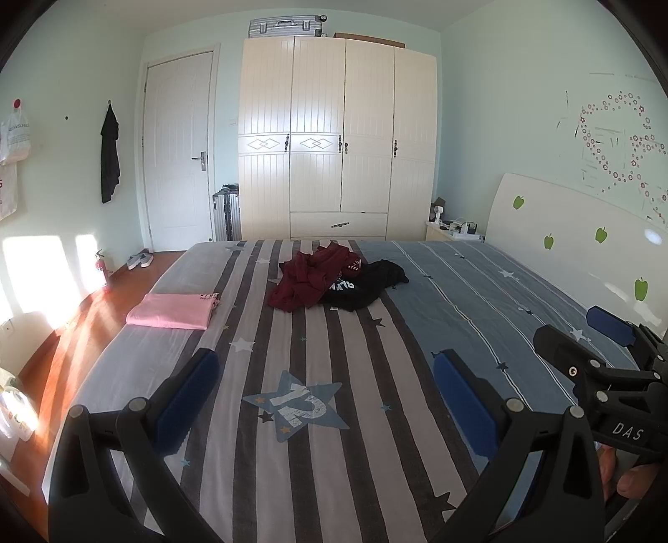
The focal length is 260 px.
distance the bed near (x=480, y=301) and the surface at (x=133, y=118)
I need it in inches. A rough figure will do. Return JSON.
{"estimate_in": 124}
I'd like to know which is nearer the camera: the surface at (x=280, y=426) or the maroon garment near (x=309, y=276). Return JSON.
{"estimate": "surface at (x=280, y=426)"}
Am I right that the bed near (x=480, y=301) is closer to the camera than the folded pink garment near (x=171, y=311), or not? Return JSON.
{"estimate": false}
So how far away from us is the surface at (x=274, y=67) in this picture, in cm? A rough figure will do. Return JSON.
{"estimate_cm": 136}
